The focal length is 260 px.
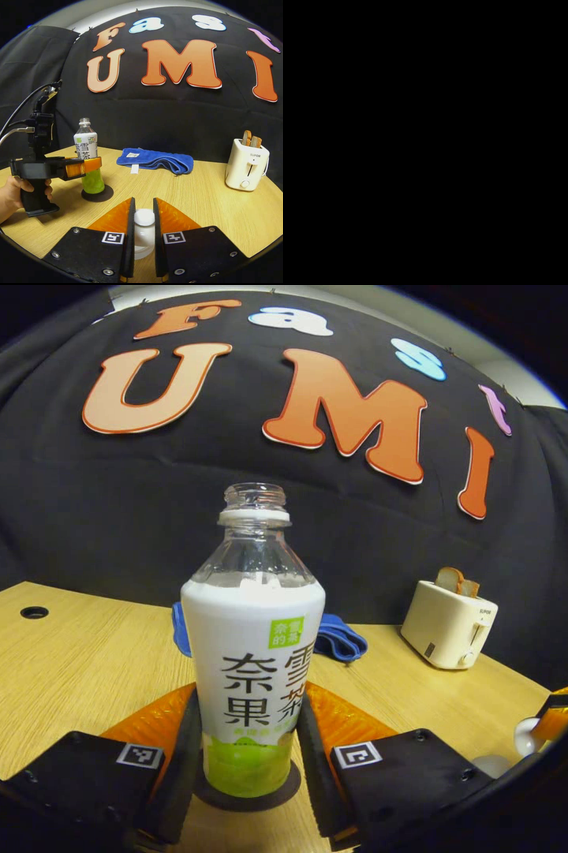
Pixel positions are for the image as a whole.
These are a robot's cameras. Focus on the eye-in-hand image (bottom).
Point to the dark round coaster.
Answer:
(286, 790)

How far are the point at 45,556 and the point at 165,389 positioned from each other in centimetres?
44.6

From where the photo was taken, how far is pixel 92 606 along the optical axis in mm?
364

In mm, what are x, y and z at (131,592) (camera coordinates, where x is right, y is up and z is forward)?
(-293, -51, 421)

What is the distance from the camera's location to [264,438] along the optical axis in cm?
37.2

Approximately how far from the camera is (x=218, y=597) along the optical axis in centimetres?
7.7

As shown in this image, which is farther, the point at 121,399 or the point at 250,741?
the point at 121,399

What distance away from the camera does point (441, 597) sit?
43.1 centimetres

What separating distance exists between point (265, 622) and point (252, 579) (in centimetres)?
1.6

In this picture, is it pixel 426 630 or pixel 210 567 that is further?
pixel 426 630

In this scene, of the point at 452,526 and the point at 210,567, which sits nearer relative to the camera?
the point at 210,567

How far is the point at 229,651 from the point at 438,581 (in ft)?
1.87

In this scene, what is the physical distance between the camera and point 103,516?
353 millimetres

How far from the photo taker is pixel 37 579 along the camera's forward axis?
0.35 metres

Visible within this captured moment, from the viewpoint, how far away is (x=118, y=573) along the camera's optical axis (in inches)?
15.74

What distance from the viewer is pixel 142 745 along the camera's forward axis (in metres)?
0.06

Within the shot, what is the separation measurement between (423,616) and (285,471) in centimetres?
43.2

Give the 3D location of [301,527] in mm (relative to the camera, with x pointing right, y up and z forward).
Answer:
(33, 84, 447)
